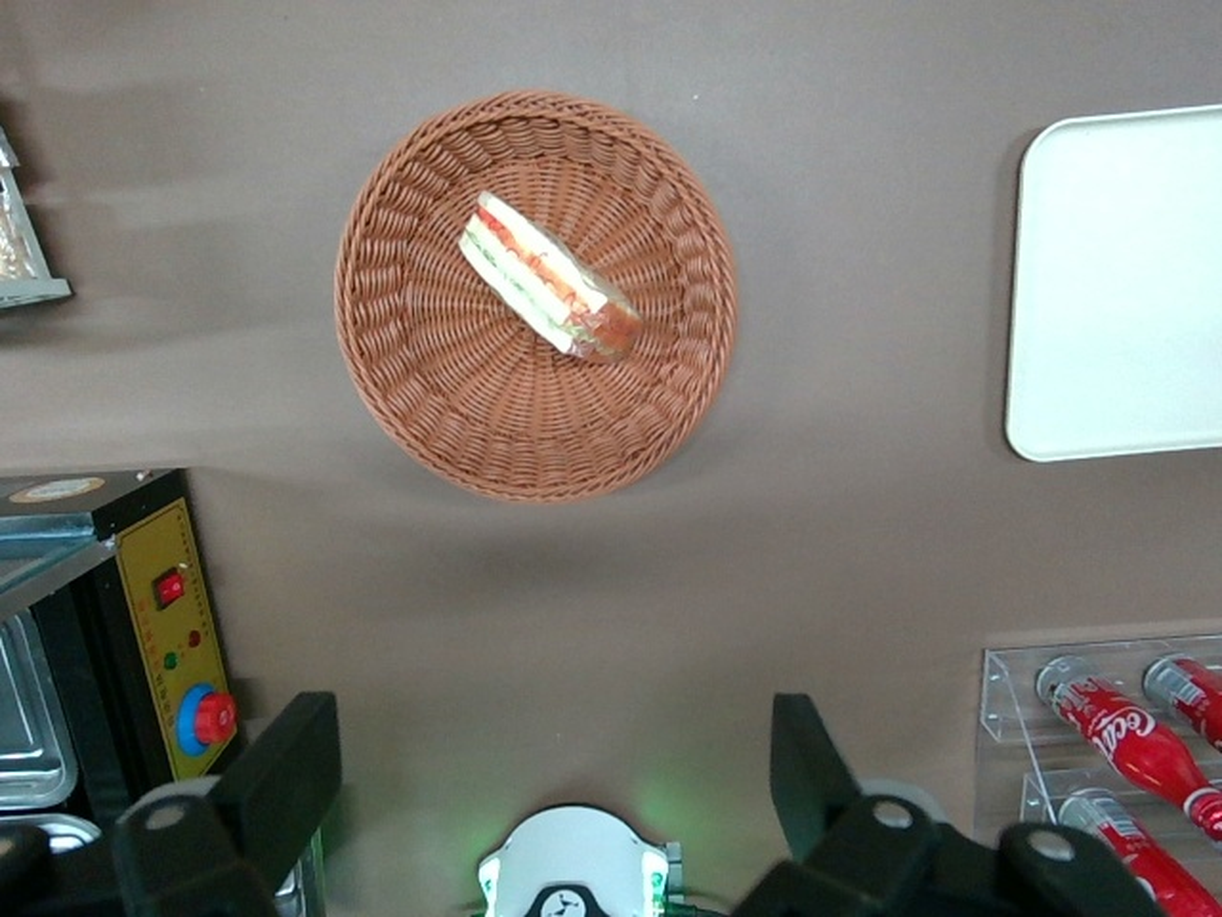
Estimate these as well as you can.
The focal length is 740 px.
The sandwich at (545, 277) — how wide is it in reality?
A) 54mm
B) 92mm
A
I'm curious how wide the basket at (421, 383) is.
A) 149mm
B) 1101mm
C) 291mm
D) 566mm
C
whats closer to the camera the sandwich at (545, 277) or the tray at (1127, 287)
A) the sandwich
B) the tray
A
